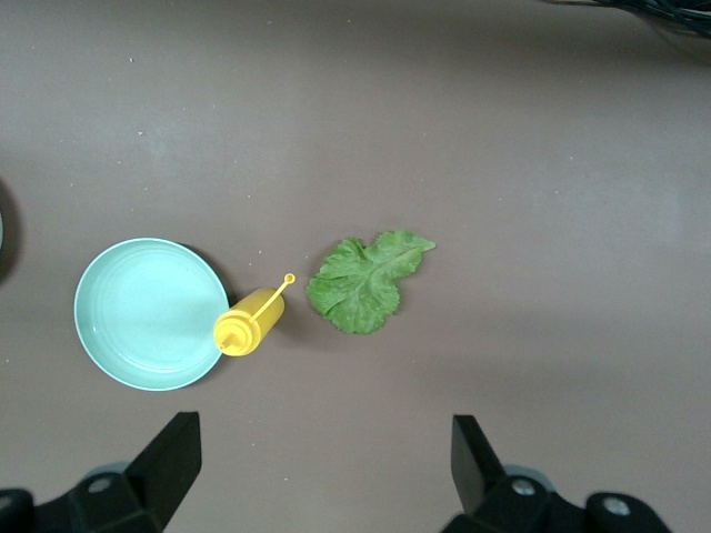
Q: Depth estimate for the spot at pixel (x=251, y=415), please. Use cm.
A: 58.4
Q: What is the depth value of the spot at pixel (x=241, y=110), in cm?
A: 53.5
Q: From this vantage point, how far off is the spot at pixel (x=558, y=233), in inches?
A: 21.8
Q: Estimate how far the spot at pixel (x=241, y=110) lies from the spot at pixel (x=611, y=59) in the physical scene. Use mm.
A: 464
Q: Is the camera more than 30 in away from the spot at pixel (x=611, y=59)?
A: No.
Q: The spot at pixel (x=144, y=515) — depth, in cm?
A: 9.0
